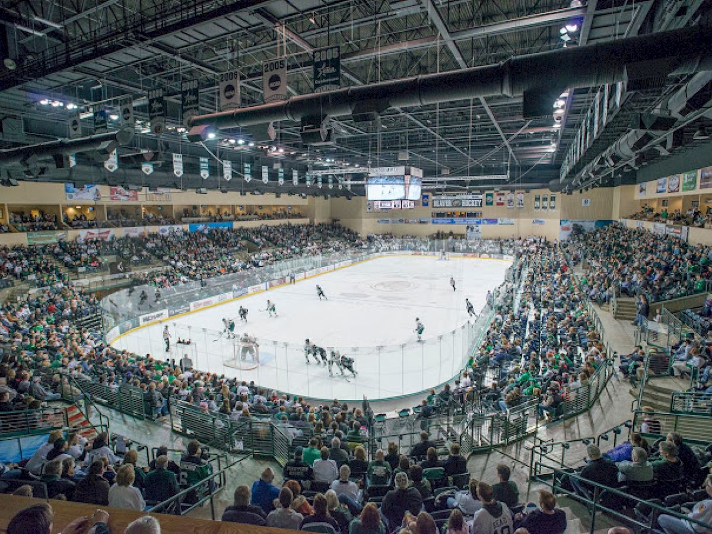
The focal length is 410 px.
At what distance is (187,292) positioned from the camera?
2345cm

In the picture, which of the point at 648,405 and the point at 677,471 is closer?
the point at 677,471

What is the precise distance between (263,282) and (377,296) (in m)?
8.45

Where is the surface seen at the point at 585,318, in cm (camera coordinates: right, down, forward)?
(845, 191, 1515)

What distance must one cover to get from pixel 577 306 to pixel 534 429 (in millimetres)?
11538

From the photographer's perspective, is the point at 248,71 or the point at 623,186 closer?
the point at 248,71

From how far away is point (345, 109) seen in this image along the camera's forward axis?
883 centimetres

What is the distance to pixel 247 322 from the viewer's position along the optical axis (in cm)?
2248

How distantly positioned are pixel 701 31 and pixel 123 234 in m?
35.8

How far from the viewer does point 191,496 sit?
17.6 feet

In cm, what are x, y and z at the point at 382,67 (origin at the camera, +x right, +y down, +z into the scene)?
(102, -770, 1589)

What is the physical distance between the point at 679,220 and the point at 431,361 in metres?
20.2

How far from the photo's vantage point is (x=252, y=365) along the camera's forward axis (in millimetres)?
15500

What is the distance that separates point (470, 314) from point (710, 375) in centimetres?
1400

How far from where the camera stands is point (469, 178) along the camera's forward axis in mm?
31531

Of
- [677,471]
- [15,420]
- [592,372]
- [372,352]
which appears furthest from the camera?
[372,352]

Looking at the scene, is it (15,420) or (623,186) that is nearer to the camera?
(15,420)

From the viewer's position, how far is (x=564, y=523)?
12.0 feet

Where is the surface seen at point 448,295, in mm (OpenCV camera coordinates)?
(6350, 1968, 28188)

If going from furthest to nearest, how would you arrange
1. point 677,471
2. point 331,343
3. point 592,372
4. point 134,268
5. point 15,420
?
point 134,268, point 331,343, point 592,372, point 15,420, point 677,471

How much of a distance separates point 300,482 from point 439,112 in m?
20.0

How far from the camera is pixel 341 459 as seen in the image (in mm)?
6176

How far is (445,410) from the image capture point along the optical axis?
10.1 metres
